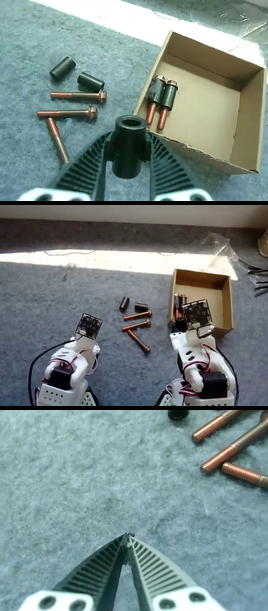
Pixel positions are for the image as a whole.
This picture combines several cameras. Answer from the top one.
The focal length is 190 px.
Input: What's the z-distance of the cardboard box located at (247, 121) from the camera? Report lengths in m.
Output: Approx. 0.255 metres
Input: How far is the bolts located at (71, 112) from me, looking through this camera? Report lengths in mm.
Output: Approx. 243 millimetres
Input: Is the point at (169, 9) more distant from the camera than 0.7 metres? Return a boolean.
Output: False
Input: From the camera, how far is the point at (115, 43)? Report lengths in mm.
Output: Approx. 310 millimetres
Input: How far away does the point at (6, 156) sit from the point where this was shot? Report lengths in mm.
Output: Approx. 219 millimetres
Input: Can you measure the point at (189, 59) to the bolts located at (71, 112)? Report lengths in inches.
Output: Approx. 7.8 inches
